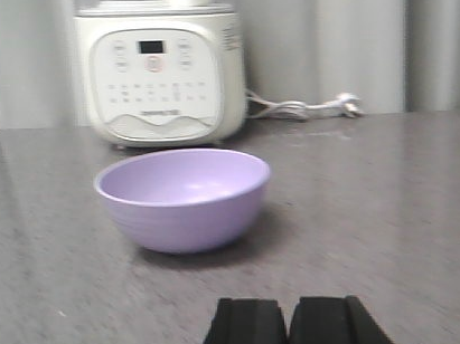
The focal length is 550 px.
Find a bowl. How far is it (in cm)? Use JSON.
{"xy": [206, 181], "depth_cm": 49.1}
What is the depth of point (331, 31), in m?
0.843
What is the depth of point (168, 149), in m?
0.700
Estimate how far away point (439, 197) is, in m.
0.533
